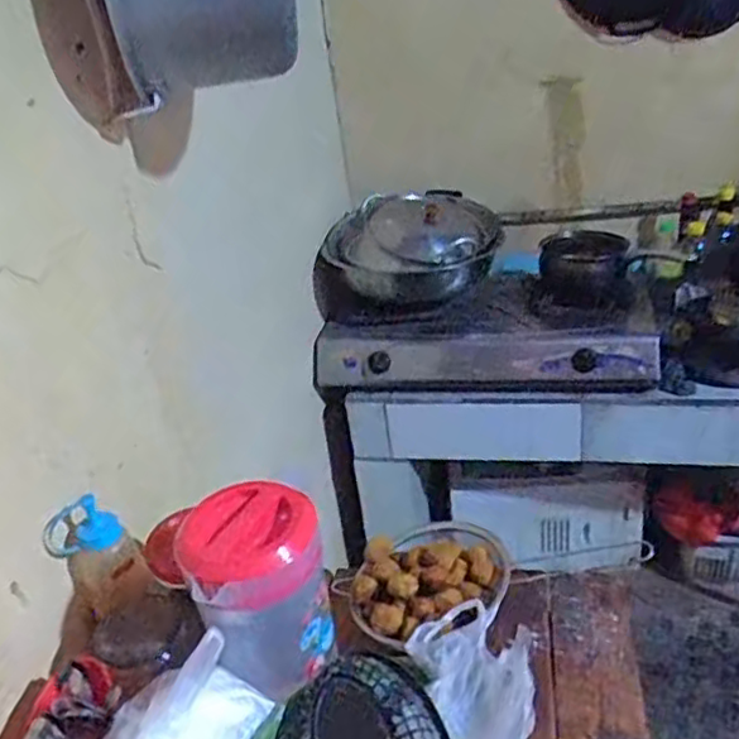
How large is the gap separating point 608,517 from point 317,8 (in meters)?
1.577

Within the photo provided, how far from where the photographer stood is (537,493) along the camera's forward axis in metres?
1.763

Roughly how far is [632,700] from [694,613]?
44.64 inches

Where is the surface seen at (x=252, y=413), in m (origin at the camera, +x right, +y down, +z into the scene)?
(-0.262, 0.098, 1.687)

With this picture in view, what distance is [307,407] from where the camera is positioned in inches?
66.25

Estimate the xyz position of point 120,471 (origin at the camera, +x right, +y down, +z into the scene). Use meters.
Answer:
(-0.300, 0.123, 0.916)

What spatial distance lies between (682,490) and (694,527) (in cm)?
14.9

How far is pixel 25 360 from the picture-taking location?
78.8 cm

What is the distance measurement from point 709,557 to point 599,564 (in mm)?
254

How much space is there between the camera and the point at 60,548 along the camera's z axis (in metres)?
0.798

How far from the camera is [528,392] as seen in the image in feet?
5.023

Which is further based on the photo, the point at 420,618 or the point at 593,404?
the point at 593,404

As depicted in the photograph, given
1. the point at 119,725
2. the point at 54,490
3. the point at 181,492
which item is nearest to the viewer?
the point at 119,725

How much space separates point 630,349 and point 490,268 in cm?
33.3

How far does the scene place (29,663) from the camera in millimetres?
767

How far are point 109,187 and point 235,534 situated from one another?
49.9cm

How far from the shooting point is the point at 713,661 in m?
1.635

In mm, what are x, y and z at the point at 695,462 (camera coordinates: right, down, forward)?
(676, 194, 1559)

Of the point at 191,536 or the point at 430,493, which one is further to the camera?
the point at 430,493

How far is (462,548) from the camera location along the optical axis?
0.841m

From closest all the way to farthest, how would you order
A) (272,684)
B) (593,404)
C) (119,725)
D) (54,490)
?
(119,725)
(272,684)
(54,490)
(593,404)

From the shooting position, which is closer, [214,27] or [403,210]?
[214,27]

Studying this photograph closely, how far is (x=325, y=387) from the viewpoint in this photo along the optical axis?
1663mm
